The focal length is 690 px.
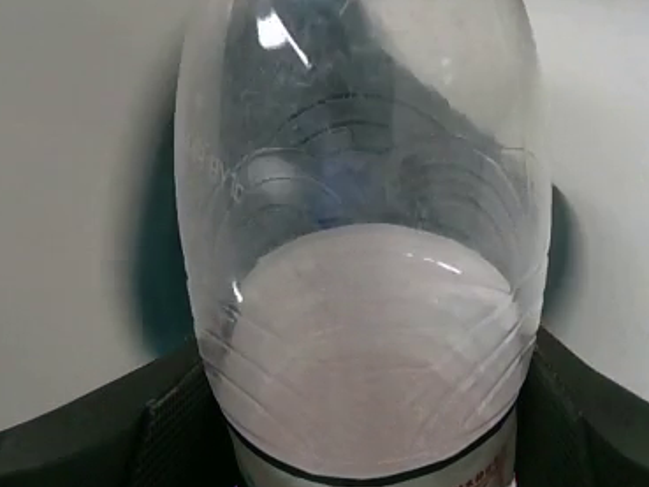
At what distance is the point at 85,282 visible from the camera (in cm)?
74.3

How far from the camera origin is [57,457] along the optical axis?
0.07 m

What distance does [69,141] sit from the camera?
683 millimetres

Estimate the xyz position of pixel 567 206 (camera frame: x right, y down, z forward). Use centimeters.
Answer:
(19.3, -2.9, 52.9)

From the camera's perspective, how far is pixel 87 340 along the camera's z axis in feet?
2.52

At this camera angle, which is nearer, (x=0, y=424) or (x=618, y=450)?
(x=618, y=450)

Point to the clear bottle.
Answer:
(366, 340)

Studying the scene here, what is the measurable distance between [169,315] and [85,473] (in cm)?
75.8

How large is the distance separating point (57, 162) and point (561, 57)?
1.560ft

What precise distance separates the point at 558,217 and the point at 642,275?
89 mm

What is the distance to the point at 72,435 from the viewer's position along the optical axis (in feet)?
0.27

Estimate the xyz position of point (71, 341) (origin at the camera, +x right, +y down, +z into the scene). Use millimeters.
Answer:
(-263, 103, 758)

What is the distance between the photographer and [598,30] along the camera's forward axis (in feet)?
1.80

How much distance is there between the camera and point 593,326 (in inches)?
19.13

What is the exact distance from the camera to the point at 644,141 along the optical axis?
1.614 ft

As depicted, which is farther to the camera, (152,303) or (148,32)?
(152,303)

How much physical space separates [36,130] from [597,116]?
49.8cm

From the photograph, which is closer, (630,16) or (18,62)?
(630,16)
